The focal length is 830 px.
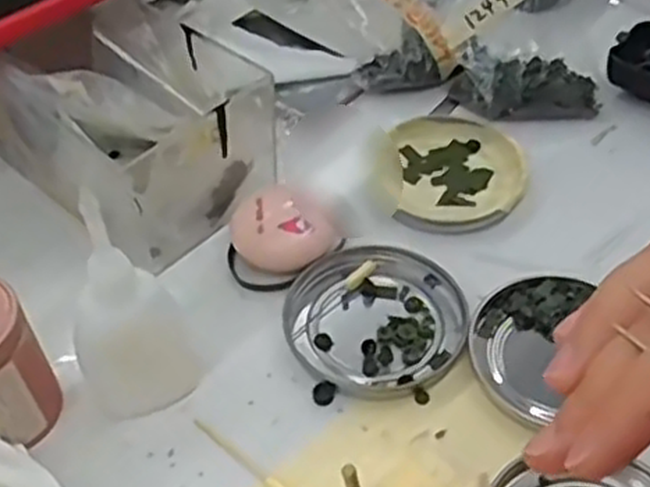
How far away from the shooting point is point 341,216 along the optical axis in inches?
16.21

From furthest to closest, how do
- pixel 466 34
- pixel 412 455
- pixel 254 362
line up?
pixel 466 34, pixel 254 362, pixel 412 455

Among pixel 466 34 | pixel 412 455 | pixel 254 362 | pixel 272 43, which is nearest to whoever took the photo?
pixel 412 455

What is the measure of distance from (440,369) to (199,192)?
0.465 feet

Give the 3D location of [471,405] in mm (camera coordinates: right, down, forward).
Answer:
(60, 67, 340)

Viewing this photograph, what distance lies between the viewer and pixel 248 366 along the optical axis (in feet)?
1.183

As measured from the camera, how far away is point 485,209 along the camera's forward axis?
41.2 cm

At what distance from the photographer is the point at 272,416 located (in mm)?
342

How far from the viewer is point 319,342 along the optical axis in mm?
364

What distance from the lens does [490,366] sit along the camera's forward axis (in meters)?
0.355

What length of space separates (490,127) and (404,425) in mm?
188

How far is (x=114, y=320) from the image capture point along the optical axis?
0.306 metres

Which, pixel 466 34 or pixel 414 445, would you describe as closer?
pixel 414 445

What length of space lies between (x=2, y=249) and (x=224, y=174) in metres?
0.120

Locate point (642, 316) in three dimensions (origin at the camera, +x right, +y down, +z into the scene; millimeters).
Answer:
(79, 18, 205)

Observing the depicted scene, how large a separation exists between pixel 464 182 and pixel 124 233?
17.4cm

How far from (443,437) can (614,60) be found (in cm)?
24.9

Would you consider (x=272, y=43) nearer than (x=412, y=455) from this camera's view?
No

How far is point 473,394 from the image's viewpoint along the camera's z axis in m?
0.343

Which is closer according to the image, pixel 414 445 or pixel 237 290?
pixel 414 445

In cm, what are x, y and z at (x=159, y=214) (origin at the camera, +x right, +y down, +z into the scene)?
(-7.8, -1.3, 39.4)

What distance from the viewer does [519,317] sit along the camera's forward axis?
1.219ft

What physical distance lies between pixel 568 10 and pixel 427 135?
0.184 m
